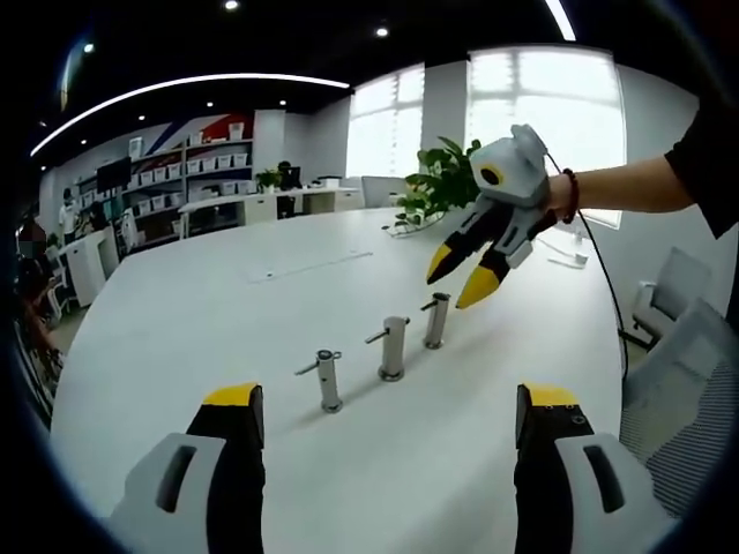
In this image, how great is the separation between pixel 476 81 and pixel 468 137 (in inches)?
31.70

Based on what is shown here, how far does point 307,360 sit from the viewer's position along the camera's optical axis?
0.251 metres

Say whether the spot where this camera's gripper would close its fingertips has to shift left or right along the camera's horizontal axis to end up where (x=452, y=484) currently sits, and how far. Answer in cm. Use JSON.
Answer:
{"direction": "right", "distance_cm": 4.7}

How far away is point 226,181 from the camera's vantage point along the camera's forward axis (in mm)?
4018

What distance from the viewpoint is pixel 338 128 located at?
14.031 feet

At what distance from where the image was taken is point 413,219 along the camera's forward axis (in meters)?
0.736

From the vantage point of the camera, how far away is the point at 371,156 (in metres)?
3.805

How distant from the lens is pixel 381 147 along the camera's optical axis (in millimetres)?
3573

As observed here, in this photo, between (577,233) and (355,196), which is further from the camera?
(355,196)

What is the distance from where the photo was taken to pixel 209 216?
3.180 m

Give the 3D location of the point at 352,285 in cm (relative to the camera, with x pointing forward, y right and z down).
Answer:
(43.1, -5.5, 0.7)

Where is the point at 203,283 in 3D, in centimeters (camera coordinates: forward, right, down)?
(39.6, -36.4, 0.3)

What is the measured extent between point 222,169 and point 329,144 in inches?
93.44

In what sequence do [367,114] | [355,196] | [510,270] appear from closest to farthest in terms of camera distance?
[510,270], [355,196], [367,114]

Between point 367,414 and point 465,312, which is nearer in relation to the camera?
point 367,414

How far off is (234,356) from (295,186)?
3838mm

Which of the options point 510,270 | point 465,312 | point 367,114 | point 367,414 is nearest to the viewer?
point 367,414

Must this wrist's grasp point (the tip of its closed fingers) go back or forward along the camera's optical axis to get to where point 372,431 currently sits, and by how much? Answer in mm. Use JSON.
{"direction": "forward", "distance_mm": 62}

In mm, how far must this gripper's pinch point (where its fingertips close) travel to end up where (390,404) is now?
106

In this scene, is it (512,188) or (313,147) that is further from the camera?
(313,147)

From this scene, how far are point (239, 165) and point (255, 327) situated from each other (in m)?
5.381

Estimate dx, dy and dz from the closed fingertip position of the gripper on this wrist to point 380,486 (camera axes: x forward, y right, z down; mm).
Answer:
(15, -6, 89)

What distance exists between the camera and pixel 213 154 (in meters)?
3.639

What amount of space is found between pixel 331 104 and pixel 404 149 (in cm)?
266.0

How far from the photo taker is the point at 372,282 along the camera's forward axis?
0.447 metres

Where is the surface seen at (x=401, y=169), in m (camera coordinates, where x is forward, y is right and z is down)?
(3.385, 0.257, -1.684)

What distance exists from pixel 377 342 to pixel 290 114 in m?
6.255
